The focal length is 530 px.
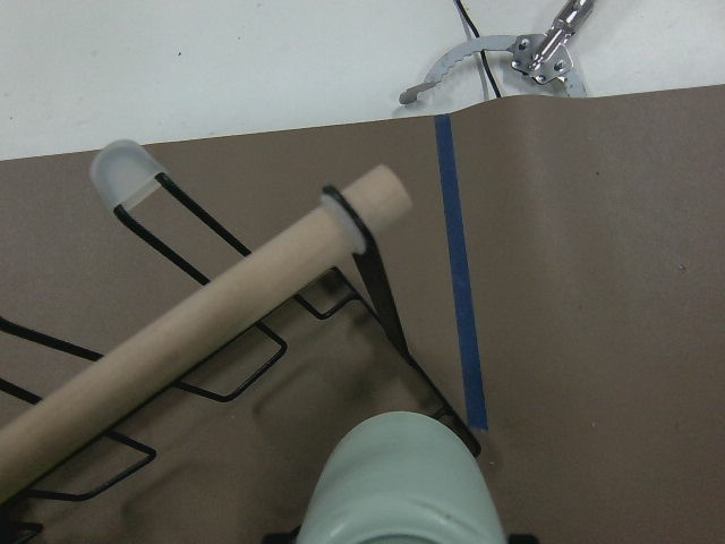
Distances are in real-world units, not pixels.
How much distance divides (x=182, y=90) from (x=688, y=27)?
1.531ft

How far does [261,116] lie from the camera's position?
1.598 ft

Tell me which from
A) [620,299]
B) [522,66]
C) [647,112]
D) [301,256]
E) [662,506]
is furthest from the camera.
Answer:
[522,66]

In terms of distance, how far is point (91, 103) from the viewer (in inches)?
20.20

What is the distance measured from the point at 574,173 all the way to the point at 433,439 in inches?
8.32

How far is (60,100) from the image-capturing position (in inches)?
20.40

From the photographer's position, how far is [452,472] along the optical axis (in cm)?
15.5

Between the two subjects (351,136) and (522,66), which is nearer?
(351,136)

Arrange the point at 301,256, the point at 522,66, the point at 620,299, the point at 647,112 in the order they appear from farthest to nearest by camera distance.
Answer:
the point at 522,66, the point at 647,112, the point at 620,299, the point at 301,256

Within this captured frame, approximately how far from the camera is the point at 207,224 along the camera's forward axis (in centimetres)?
32.9

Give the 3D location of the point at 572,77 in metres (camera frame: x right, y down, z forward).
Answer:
(0.180, -0.170, 0.453)

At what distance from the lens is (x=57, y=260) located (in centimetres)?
33.6

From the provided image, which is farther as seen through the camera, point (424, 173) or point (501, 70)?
point (501, 70)

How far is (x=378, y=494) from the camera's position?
5.39 inches

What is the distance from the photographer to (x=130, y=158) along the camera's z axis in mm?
165

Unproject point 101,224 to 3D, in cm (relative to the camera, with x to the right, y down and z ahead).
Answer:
(-16.9, -3.2, 34.1)

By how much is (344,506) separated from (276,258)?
68mm

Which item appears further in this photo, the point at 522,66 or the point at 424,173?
the point at 522,66

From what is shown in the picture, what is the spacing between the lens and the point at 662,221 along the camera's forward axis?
300mm

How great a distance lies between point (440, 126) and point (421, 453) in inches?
9.25

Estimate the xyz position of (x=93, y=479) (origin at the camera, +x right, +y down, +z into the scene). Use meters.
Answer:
(-0.146, 0.111, 0.285)

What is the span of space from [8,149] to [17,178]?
188mm

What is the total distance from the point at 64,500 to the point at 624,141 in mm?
381
